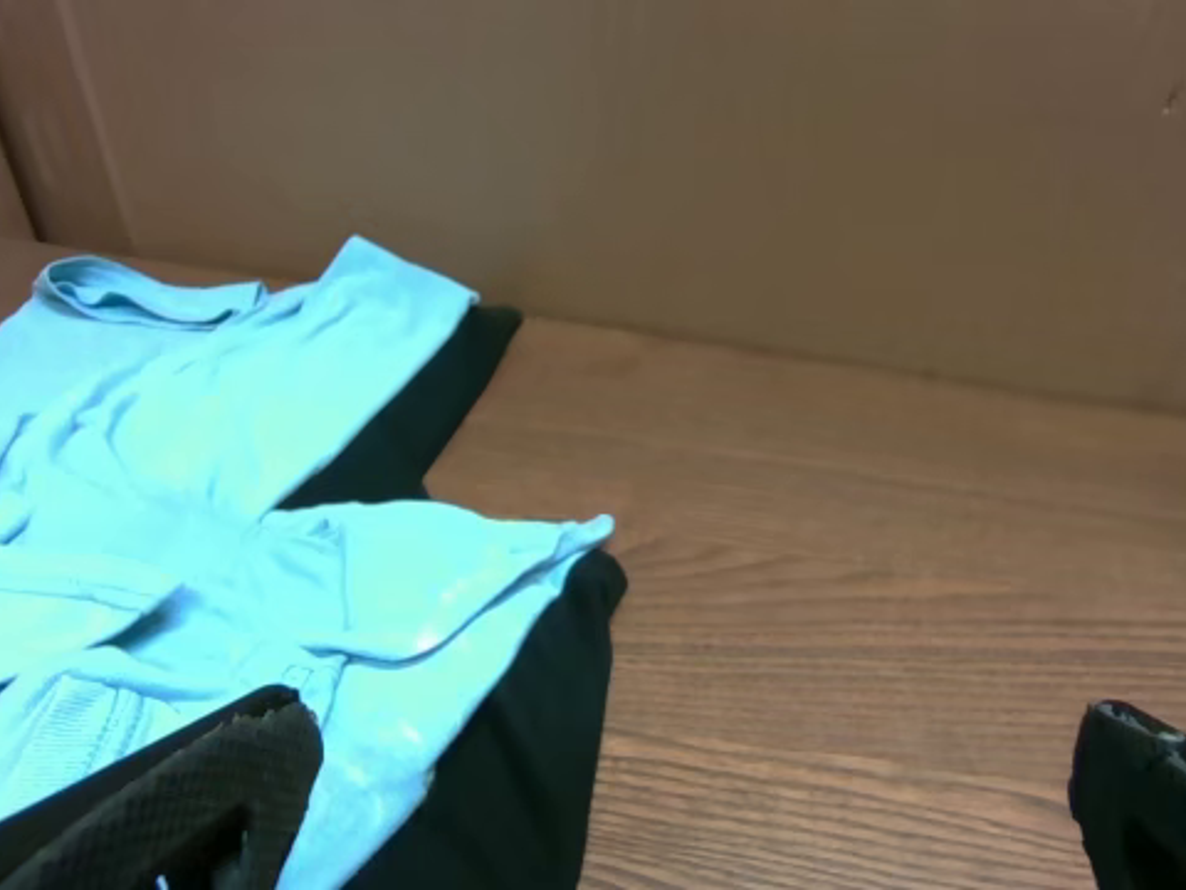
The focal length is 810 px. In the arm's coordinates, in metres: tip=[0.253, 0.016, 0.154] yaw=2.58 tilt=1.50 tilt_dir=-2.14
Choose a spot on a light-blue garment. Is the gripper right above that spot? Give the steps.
Light-blue garment: at (97, 532)
Going straight down, the gripper lands: below the picture
Error right in the picture ≈ -0.222 m
Error up in the picture ≈ 0.193 m
Picture right, in the arm's axes = (cos(yaw), sin(yaw)) = (cos(2.58), sin(2.58)) = (-0.846, 0.533)
Picture up, in the arm's axes = (-sin(yaw), cos(yaw)) = (-0.533, -0.846)
Move = error right × picture right + error up × picture up = -0.222 × (-0.846, 0.533) + 0.193 × (-0.533, -0.846) = (0.085, -0.282) m
New position = tip + move = (0.253, 0.016) + (0.085, -0.282) = (0.338, -0.266) m
Length of the move = √(0.085² + (-0.282)²) = 0.295 m
Lined up (within 0.02 m)? 0.295 ≥ 0.02, so no
